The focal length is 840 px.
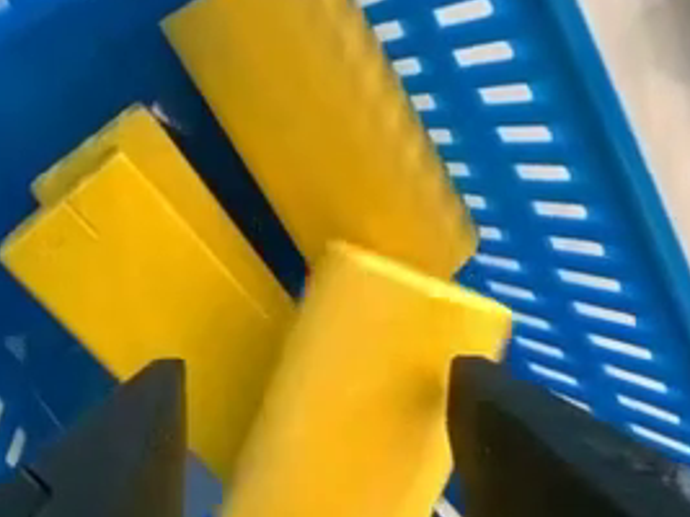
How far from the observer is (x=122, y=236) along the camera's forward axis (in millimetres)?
120

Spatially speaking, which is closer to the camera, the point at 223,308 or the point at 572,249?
the point at 223,308

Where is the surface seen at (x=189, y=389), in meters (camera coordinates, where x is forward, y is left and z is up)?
(0.130, 0.025, -0.020)

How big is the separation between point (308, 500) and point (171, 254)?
1.60 inches

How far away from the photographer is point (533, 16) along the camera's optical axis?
4.75 inches

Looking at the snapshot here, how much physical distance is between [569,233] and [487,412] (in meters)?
0.06

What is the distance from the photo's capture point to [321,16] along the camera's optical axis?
0.13m

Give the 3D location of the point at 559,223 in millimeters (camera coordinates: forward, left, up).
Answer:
(148, -36, 6)

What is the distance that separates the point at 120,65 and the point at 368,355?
0.08 metres

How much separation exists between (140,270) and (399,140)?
4.7cm

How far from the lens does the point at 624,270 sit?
0.14 m

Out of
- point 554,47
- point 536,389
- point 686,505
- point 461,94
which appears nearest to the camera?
point 686,505

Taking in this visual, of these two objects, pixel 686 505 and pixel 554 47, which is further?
pixel 554 47

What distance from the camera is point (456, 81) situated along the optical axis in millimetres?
143

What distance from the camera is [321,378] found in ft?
0.36

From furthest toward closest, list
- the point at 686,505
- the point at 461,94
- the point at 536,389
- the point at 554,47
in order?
the point at 461,94 → the point at 554,47 → the point at 536,389 → the point at 686,505

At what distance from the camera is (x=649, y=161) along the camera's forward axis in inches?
7.66

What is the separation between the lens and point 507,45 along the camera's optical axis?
0.420 feet

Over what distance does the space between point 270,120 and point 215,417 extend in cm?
4.8

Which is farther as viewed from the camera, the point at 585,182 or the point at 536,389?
the point at 585,182

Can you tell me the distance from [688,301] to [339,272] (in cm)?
6.3

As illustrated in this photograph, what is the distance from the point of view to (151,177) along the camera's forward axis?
12.0cm

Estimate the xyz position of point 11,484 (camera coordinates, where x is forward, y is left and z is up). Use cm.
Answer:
(6.9, 2.9, -1.9)
